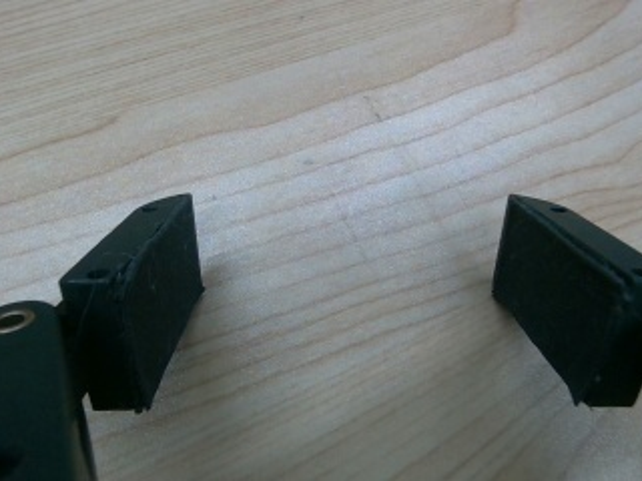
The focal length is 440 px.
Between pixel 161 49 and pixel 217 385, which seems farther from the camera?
pixel 161 49

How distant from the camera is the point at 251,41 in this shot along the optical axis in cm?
13.7

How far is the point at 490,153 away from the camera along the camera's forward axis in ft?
0.40

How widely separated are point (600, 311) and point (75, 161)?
0.412 ft

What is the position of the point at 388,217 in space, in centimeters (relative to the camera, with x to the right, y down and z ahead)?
(1.7, -0.6, 11.2)

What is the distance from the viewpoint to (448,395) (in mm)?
94

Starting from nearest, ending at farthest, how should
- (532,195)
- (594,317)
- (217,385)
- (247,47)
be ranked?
(594,317), (217,385), (532,195), (247,47)

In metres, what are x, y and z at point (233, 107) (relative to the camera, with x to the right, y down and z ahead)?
(-0.025, -0.039, 0.126)

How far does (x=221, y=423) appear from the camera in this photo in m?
0.09

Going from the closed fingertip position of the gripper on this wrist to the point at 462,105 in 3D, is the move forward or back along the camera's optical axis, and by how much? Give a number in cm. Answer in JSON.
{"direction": "forward", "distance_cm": 2.0}

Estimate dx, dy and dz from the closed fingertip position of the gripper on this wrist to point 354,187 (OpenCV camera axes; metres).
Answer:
(0.004, -0.010, 0.008)

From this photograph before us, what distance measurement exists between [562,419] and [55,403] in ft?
0.31

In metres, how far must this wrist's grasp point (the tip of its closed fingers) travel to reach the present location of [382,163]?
0.02

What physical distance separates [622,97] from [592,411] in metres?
0.09

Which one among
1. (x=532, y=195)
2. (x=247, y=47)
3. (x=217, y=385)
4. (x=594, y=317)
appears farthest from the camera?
(x=247, y=47)

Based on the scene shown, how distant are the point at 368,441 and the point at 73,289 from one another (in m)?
0.06

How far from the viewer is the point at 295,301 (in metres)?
0.10

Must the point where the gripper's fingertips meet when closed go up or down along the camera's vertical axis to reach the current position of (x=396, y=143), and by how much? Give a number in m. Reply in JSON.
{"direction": "up", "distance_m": 0.023}

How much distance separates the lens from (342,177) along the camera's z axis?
4.60 inches

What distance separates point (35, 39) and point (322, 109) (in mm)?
94

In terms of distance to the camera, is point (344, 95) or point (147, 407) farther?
point (344, 95)

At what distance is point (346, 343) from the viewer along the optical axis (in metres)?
0.10

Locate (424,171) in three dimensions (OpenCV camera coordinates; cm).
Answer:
(2.8, -1.9, 11.8)

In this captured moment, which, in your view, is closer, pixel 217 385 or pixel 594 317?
pixel 594 317

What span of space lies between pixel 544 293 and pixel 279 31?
11.1 centimetres

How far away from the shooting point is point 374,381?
0.312 ft

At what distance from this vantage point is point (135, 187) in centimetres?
11.5
